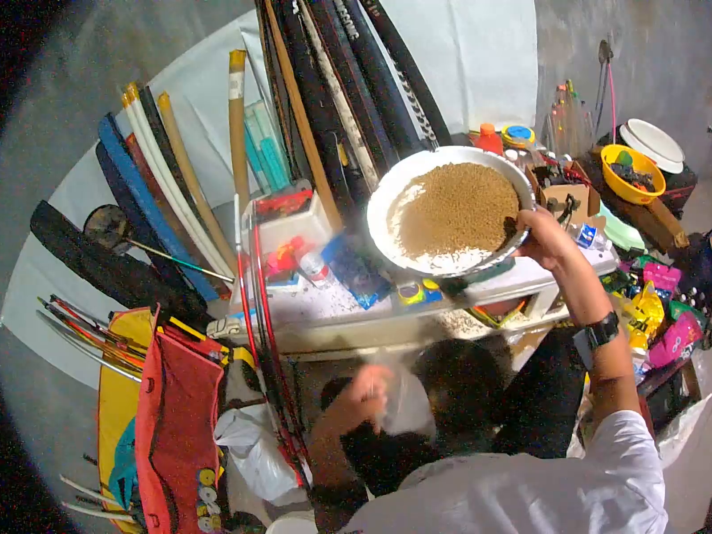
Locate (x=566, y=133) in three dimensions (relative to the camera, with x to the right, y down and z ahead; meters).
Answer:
(0.877, -0.582, 0.800)

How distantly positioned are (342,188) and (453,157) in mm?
422

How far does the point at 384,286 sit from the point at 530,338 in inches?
26.04

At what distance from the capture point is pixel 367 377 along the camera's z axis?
41.3 cm

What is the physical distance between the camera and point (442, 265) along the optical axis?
385 millimetres

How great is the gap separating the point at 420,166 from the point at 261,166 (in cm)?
82.6

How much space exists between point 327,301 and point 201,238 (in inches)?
32.42

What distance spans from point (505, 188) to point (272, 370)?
811 millimetres

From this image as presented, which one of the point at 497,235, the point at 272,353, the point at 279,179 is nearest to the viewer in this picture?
the point at 497,235

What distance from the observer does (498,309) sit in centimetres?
81.1

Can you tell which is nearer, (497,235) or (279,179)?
(497,235)

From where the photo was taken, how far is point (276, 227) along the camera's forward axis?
0.837 metres

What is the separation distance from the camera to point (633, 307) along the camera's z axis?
0.616m

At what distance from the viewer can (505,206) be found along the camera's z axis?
1.202 ft

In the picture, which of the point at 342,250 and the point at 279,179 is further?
the point at 279,179

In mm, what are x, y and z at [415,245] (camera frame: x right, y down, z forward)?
(92, -34, 418)

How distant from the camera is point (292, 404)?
787mm

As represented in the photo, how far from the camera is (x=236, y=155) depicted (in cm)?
98.6

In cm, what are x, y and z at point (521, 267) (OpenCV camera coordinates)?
(44.2, 0.4, 63.4)

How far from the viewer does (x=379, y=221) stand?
0.443m

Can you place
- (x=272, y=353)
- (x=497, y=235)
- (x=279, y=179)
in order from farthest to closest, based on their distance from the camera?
(x=279, y=179) > (x=272, y=353) > (x=497, y=235)

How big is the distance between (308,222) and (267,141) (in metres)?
0.449
